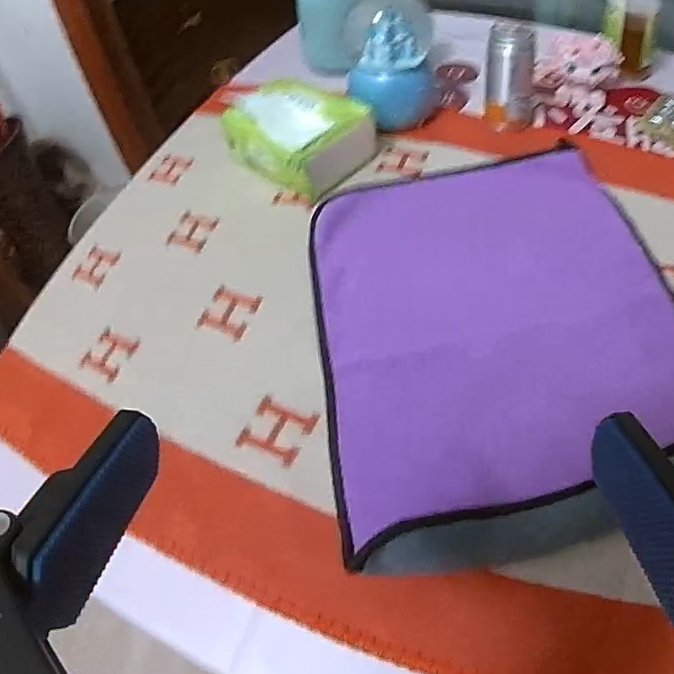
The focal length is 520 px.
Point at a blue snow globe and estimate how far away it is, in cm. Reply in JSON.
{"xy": [395, 71], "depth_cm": 51.4}
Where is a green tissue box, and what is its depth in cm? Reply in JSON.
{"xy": [298, 134], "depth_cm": 46.9}
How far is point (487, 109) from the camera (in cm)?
54.2
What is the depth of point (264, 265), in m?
0.453
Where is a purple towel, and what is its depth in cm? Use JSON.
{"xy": [500, 323], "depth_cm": 38.7}
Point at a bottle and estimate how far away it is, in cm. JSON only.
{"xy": [630, 12], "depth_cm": 53.1}
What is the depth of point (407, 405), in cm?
35.2
